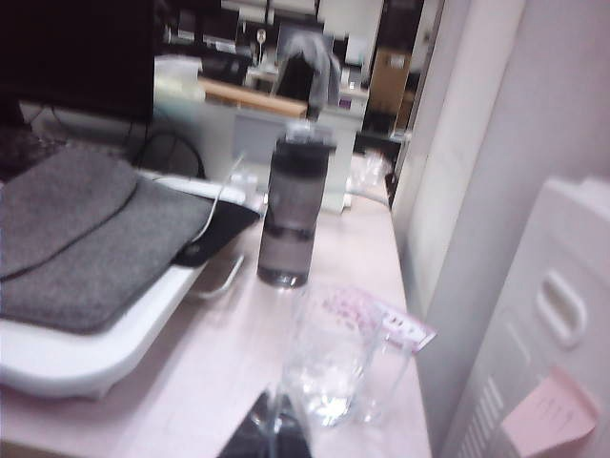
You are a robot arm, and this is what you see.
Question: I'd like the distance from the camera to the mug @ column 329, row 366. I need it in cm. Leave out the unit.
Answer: 34.5

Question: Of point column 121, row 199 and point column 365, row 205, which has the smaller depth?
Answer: point column 121, row 199

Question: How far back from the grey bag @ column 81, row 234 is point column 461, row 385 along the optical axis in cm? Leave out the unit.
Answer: 15.1

